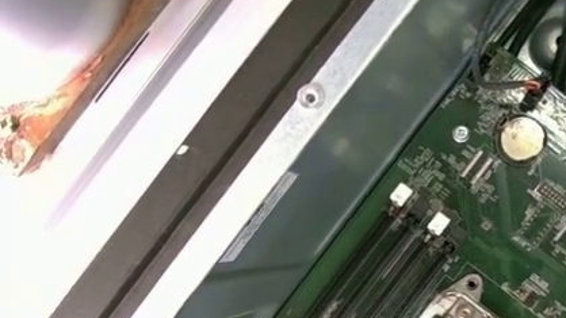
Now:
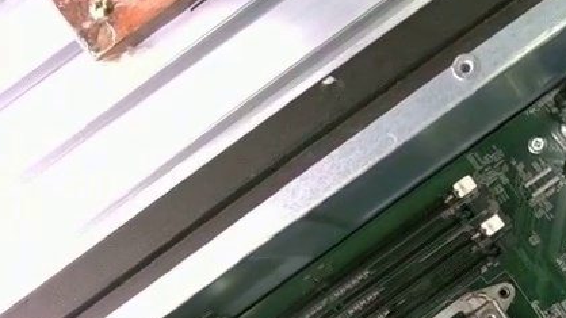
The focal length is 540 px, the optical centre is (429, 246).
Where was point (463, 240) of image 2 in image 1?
[417, 245]
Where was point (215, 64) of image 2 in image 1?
[135, 146]
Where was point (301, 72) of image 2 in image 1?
hidden
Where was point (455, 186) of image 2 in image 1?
[392, 196]
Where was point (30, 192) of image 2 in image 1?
out of view
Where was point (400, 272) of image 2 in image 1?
[366, 294]
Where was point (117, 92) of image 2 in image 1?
[48, 201]
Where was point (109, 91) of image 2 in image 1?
[39, 202]
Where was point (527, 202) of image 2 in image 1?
[468, 191]
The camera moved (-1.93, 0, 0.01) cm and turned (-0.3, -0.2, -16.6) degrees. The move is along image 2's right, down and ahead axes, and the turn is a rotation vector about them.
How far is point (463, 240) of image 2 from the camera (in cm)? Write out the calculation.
In image 1: (417, 245)
Lens distortion: small
Without the rotation = (417, 245) rotated by (0.3, 0.2, 16.6) degrees = (420, 239)
Disparity in x = 420 − 463 = -43 px
Pixels from centre = 420 − 429 = -9 px
Depth = (focal length × move right − pixels from centre × move ahead) ÷ disparity = (540 × (-1.93) − (-9) × 0.01) ÷ (-43) = (-1042.2 − (-0.09)) ÷ (-43) = -1042.11 ÷ (-43) = 24.2 cm
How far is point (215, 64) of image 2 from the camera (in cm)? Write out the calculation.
In image 1: (135, 146)
Lens distortion: small
Without the rotation = (135, 146) rotated by (0.3, 0.2, 16.6) degrees = (178, 64)
Disparity in x = 178 − 215 = -37 px
Pixels from centre = 178 − 429 = -251 px
Depth = (focal length × move right − pixels from centre × move ahead) ÷ disparity = (540 × (-1.93) − (-251) × 0.01) ÷ (-37) = (-1042.2 − (-2.51)) ÷ (-37) = -1039.69 ÷ (-37) = 28.1 cm
